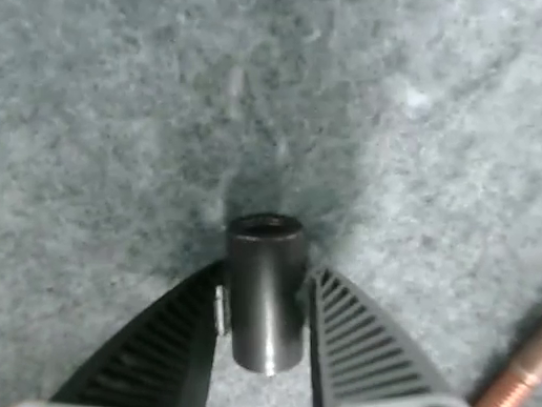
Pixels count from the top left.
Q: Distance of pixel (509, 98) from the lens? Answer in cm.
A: Around 11.8cm.
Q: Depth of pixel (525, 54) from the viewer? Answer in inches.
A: About 4.5in.
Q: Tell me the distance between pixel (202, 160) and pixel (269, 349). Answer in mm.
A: Around 46mm, point to point.
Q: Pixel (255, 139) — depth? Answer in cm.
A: Pixel (255, 139) sits about 11.0cm away.
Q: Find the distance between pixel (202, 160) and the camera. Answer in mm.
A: Maybe 109mm.
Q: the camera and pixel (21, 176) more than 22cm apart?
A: no
